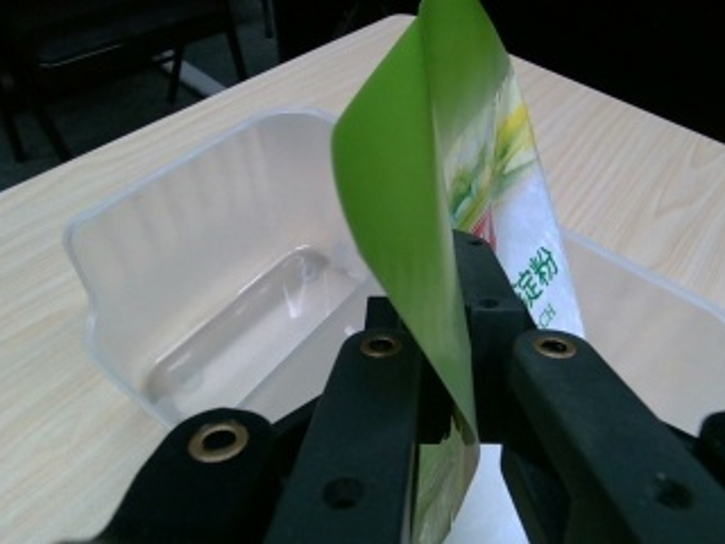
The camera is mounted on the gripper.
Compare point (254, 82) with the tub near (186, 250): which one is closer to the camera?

The tub near (186, 250)

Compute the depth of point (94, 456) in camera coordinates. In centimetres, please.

22.4cm

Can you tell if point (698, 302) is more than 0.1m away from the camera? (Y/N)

Y

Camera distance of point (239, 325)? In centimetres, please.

26.9cm

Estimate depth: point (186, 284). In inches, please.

9.9in

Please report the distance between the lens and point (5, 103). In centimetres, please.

120.2cm

